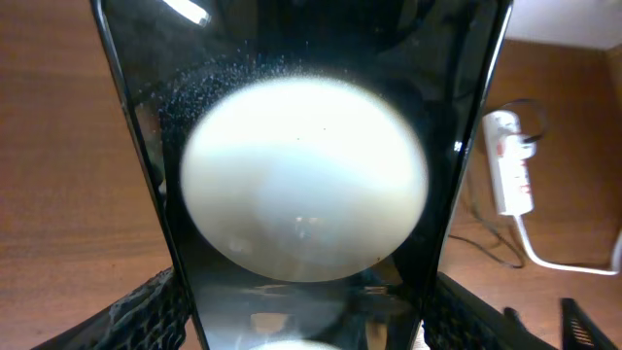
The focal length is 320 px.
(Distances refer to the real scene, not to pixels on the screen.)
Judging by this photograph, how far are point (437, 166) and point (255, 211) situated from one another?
4.8 centimetres

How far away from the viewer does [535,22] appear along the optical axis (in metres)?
0.677

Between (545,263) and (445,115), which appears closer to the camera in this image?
(445,115)

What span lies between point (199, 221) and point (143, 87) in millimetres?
35

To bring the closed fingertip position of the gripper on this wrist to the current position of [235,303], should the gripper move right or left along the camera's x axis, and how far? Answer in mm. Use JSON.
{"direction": "left", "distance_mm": 23}

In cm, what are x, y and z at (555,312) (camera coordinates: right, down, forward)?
(47.0, 26.4, 60.3)

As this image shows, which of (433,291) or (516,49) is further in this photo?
(516,49)

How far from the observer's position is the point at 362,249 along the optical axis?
0.294 feet

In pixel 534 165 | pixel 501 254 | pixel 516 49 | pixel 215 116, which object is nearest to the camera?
pixel 215 116

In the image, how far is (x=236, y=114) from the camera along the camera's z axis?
0.239ft

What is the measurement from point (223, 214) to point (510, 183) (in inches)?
25.99

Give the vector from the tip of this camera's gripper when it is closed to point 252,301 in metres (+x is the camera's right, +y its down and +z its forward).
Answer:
(-0.018, 0.006, 0.003)

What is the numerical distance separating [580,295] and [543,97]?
0.423 meters

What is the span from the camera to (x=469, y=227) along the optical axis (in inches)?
23.26

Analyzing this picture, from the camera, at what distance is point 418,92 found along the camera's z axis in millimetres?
72

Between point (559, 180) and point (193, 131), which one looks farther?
point (559, 180)

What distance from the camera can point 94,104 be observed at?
0.472m

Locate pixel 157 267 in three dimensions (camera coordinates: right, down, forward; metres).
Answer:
(-0.221, 0.132, 0.450)

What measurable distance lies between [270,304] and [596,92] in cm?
98.2

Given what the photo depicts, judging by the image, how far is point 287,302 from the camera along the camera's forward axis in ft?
0.326

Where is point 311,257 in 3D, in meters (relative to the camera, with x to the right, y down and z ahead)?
(0.000, 0.023, 0.091)

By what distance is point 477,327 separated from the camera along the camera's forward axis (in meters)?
0.069

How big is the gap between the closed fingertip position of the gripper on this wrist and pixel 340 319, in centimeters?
1.8

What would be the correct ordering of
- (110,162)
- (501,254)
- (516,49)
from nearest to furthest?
(110,162) < (501,254) < (516,49)

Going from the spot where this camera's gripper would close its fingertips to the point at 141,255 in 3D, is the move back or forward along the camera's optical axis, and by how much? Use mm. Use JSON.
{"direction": "forward", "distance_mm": 353}

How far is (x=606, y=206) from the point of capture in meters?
0.687

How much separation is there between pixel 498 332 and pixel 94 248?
1.670 feet
